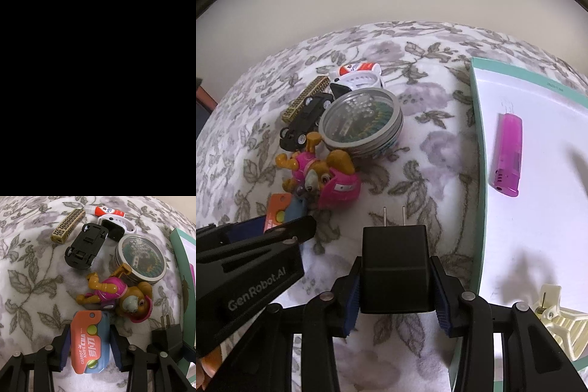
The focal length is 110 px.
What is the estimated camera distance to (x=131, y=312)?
0.103m

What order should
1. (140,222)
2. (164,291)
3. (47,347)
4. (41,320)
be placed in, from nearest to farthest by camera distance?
(47,347)
(41,320)
(164,291)
(140,222)

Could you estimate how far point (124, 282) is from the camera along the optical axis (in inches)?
4.28

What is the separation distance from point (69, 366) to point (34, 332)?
0.201ft

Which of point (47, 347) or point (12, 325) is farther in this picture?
point (12, 325)

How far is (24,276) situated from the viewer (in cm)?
12.7

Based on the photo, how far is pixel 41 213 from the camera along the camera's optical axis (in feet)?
0.526

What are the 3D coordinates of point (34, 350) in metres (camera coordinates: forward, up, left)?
(0.106, -0.071, 0.079)

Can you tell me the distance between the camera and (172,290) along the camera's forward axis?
14.5 centimetres

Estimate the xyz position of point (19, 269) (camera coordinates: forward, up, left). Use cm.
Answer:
(12.8, 3.8, 11.5)

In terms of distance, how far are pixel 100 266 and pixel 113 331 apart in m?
0.083

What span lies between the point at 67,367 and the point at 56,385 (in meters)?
0.036

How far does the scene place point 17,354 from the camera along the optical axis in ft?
0.184

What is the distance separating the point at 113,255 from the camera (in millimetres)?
146

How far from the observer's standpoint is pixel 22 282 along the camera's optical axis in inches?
4.89

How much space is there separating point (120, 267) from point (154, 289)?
0.074 metres

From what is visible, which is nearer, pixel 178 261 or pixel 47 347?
pixel 47 347

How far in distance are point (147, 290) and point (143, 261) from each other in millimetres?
40

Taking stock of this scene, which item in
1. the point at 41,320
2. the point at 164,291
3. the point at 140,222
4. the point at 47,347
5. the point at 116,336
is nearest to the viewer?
the point at 47,347

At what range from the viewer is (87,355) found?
9.4 centimetres

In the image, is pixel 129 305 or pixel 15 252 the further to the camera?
pixel 15 252

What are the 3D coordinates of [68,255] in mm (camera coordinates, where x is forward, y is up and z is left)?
(117, 45, 33)

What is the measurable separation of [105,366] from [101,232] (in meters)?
0.159
